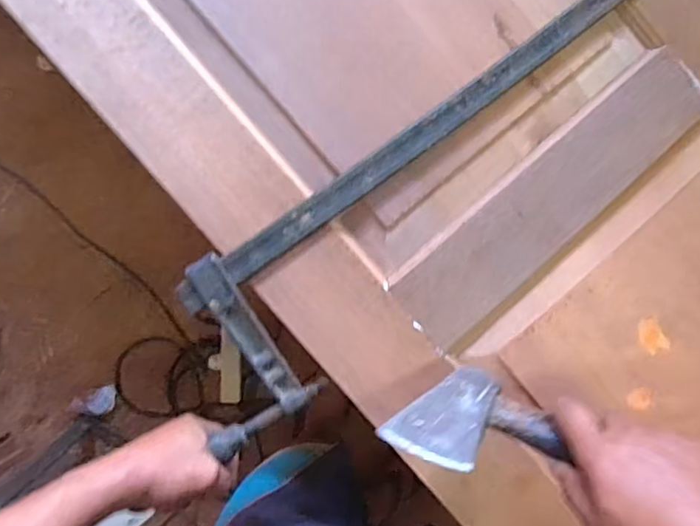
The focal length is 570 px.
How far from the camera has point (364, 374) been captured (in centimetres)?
54.9

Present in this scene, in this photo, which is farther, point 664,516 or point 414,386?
point 414,386

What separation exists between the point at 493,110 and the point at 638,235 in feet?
0.664

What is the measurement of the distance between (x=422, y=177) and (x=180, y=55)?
0.850 ft

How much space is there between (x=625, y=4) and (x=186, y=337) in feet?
3.524

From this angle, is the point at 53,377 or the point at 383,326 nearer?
the point at 383,326

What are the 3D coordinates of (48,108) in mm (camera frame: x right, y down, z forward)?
(-642, -331, 1377)

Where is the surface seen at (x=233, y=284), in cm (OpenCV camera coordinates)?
(-10.4, 2.1, 55.1)

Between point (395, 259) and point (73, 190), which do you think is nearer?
point (395, 259)

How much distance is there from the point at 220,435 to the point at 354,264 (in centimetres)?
20.4

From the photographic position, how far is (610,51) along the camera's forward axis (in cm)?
61.3

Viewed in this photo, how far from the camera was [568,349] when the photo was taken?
0.568 m

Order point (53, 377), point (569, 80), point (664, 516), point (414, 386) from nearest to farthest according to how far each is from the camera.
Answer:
point (664, 516) < point (414, 386) < point (569, 80) < point (53, 377)

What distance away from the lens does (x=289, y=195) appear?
1.888 feet

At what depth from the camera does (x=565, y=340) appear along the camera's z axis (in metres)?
0.570

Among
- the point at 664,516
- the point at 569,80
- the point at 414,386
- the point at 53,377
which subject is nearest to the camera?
the point at 664,516

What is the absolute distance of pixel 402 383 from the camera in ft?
1.805

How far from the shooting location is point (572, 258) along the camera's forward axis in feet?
1.889

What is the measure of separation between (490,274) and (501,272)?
0.46 inches

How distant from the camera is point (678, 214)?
0.578 meters

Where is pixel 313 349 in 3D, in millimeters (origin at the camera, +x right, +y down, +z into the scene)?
(-32, 83, 550)

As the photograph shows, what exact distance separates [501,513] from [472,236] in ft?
0.904

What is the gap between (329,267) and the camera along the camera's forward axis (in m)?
0.568
